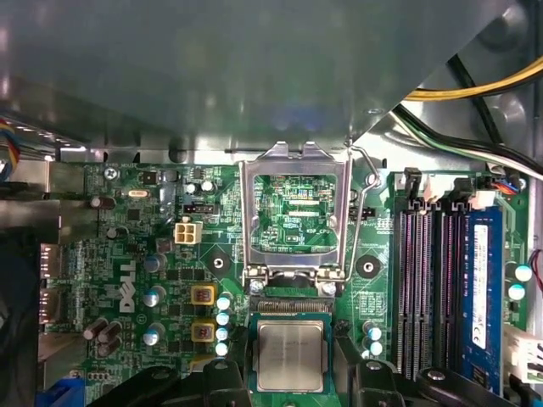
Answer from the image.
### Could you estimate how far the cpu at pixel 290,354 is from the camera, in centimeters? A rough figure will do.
15 centimeters.

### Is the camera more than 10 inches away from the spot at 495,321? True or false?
False.

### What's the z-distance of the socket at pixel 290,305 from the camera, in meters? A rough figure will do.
0.16 meters.

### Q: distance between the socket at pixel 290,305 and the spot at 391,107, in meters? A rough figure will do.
0.10 meters.

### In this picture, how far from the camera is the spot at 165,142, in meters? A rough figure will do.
0.16 meters.

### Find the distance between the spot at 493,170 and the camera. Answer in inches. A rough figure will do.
7 inches.

